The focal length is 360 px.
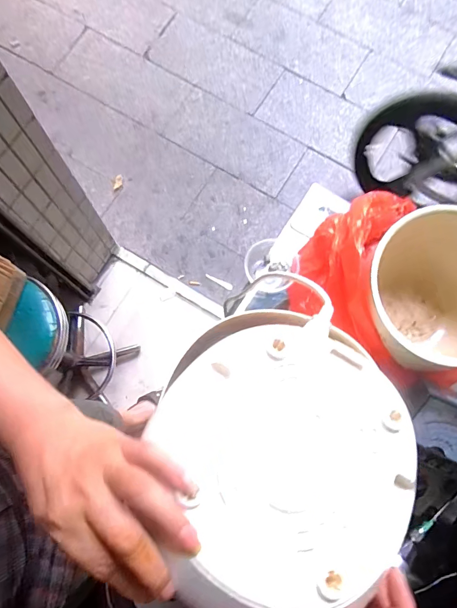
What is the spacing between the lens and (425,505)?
419 mm

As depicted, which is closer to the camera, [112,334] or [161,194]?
[112,334]

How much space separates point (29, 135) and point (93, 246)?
19.80 inches

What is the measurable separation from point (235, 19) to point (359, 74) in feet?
2.183

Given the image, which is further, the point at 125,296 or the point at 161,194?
the point at 161,194

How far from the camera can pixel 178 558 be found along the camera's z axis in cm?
21.5

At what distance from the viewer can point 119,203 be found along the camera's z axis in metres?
1.761

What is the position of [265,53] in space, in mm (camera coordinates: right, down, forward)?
(179, -1140, 1986)

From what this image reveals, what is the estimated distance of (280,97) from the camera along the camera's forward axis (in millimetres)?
1914

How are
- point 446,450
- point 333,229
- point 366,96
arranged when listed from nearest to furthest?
point 446,450 → point 333,229 → point 366,96

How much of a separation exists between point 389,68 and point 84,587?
91.19 inches

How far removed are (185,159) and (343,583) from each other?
71.38 inches

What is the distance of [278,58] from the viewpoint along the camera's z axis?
77.73 inches

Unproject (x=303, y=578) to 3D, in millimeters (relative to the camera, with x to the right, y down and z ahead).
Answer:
(51, 187, 215)

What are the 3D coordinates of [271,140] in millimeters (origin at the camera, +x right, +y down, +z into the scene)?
(196, -702, 1822)

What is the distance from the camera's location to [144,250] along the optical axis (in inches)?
64.22

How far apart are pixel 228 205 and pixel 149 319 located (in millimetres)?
642

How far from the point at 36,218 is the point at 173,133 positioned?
3.186 ft

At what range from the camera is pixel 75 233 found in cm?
129.3

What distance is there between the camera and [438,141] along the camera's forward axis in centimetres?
140.5

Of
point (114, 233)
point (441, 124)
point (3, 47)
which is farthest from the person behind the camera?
point (3, 47)

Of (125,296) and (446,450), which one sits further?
(125,296)

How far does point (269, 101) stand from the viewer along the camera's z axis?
6.292 ft
